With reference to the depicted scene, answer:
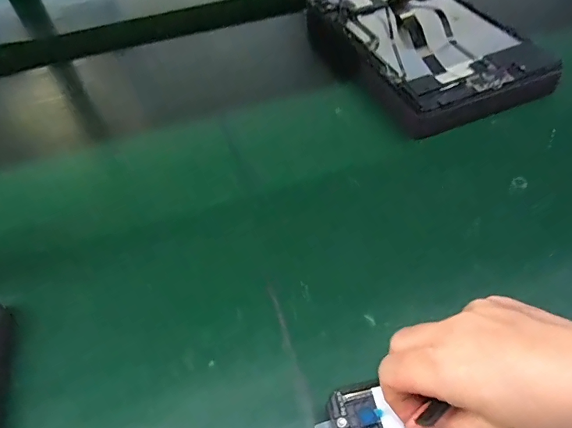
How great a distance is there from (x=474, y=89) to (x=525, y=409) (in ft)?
1.00

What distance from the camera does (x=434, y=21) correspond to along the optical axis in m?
0.45

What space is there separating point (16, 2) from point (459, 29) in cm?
74.6

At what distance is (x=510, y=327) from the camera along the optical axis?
169mm

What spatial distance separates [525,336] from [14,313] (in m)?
0.31

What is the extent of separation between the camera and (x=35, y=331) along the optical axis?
291 mm

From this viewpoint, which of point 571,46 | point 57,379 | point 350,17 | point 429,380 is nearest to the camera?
point 429,380

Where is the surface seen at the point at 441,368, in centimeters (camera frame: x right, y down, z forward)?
(6.2, 6.2, 16.4)

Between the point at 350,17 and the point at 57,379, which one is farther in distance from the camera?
the point at 350,17

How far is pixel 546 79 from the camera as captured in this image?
1.303 feet

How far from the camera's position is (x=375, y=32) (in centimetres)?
47.2

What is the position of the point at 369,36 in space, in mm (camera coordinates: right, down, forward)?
(87, -180, 465)

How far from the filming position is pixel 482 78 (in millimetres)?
393

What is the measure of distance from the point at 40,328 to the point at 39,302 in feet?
0.07

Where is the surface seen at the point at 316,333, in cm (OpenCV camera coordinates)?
(2.0, 7.7, 26.8)

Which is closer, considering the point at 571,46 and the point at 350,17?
the point at 350,17

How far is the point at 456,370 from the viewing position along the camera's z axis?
16.1cm

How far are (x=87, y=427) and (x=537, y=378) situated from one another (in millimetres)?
248

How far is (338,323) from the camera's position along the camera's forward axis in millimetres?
270

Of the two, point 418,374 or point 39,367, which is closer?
point 418,374

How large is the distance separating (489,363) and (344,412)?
3.27 inches

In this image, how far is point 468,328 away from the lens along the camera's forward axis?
0.17 meters

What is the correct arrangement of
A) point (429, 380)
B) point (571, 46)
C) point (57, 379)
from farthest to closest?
point (571, 46) > point (57, 379) > point (429, 380)
